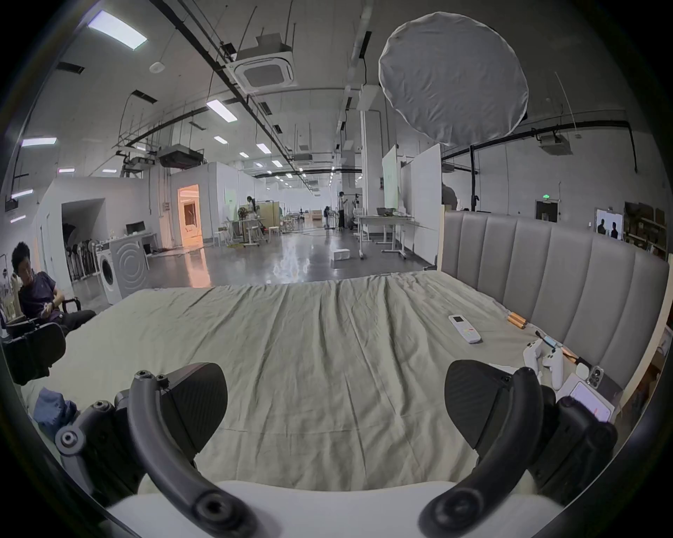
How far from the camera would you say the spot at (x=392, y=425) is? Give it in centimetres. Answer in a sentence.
The depth of the spot at (x=392, y=425) is 27.4 centimetres.
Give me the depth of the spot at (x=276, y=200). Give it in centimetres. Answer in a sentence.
The spot at (x=276, y=200) has a depth from the camera of 684.6 centimetres.
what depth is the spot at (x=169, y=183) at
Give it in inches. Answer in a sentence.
From the viewpoint of this photo, the spot at (x=169, y=183) is 207.0 inches away.
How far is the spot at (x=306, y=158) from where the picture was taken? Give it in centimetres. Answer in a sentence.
In camera coordinates, the spot at (x=306, y=158) has a depth of 704.1 centimetres.
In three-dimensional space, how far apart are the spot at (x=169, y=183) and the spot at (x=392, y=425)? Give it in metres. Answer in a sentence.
The spot at (x=169, y=183) and the spot at (x=392, y=425) are 8.800 metres apart.
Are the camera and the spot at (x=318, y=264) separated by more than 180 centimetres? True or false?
true
